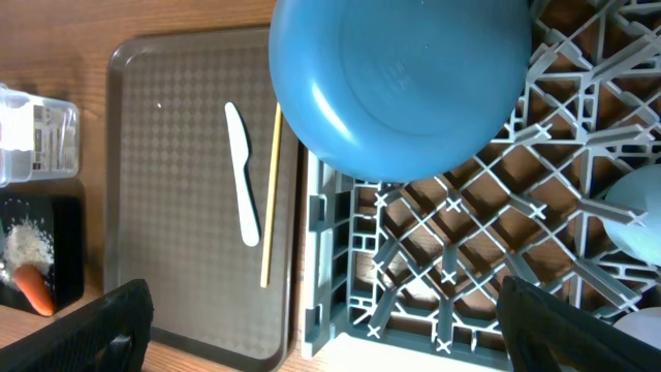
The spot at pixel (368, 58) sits 212 mm from the camera.
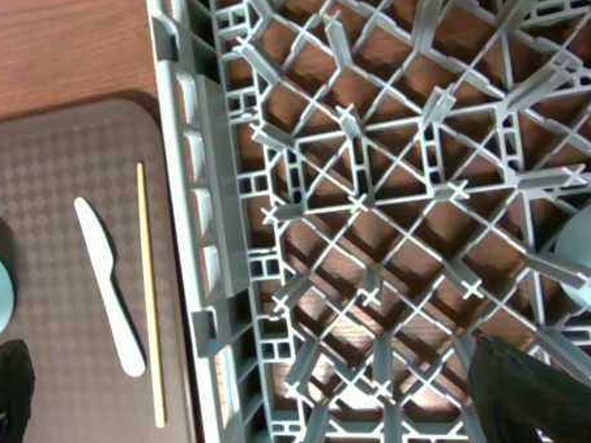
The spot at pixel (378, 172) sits 319 mm from the camera.
